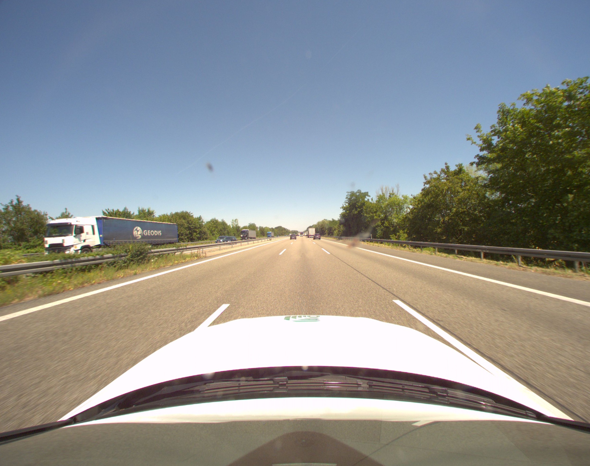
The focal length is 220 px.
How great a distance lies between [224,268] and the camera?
9.89 m

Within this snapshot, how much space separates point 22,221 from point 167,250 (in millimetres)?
26009

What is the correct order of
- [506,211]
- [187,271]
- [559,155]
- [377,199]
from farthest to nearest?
[377,199], [506,211], [559,155], [187,271]

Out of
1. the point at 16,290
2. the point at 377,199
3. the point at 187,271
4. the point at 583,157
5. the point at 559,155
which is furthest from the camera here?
the point at 377,199

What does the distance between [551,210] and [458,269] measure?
8.13 m

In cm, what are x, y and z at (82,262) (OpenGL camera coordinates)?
(-799, -112, -813)

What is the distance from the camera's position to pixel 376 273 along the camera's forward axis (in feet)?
26.8

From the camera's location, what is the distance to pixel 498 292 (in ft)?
18.0

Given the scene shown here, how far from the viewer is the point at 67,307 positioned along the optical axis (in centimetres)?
474

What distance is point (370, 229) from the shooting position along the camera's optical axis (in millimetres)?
40930

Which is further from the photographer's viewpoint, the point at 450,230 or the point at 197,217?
the point at 197,217

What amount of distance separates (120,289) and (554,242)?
19.8 m

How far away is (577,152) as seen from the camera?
394 inches

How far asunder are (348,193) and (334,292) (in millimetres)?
46974

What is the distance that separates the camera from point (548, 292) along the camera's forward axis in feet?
17.5

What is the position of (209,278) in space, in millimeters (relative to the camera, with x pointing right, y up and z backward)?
(-3152, -1621, -7716)

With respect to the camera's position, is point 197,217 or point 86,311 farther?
point 197,217

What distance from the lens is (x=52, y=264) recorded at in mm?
7121

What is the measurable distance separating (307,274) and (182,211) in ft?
193

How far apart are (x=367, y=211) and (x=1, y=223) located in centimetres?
5111

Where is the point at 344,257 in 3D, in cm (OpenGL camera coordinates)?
(287, -160, -1402)

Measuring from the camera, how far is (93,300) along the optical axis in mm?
5202

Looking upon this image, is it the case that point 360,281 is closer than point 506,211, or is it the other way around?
point 360,281
